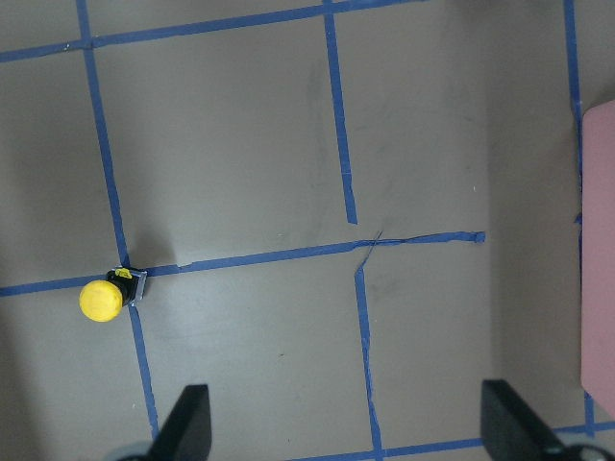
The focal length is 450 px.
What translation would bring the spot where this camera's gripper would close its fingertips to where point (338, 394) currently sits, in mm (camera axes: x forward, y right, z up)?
(325, 20, -119)

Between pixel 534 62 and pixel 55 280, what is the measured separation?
542mm

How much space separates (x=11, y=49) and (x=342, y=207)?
14.56 inches

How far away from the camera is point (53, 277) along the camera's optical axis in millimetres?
473

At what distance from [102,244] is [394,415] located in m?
0.363

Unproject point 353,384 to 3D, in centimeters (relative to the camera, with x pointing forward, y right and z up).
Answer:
(48.4, 4.8, -16.6)

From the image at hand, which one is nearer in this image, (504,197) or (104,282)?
(104,282)

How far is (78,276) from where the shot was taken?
1.550ft

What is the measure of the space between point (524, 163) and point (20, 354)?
572mm

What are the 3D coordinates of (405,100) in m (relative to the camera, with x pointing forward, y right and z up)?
(0.448, 0.098, 0.132)

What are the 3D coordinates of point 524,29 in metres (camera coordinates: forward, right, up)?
(0.438, 0.213, 0.200)

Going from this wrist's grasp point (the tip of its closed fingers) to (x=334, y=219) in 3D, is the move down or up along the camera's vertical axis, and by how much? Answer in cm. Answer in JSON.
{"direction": "up", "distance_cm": 7.1}

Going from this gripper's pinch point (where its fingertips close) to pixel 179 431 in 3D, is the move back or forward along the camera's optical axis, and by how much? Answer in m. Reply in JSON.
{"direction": "back", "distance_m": 0.044}

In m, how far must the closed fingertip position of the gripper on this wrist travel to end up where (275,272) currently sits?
0.313

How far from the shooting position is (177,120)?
17.79 inches

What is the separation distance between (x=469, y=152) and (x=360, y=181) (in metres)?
0.114

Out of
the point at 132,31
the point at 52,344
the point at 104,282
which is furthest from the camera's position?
the point at 52,344

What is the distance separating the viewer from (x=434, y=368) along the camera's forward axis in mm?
481

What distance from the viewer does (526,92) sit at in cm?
44.6

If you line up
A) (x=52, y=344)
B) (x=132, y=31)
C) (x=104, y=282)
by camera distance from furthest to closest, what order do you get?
(x=52, y=344)
(x=132, y=31)
(x=104, y=282)

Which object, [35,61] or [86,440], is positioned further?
[86,440]

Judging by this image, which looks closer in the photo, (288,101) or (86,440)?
(288,101)

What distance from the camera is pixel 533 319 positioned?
474mm

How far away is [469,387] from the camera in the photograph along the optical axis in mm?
483

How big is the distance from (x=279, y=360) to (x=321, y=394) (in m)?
0.059

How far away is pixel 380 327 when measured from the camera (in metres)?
0.476

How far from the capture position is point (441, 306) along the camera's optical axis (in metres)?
0.473
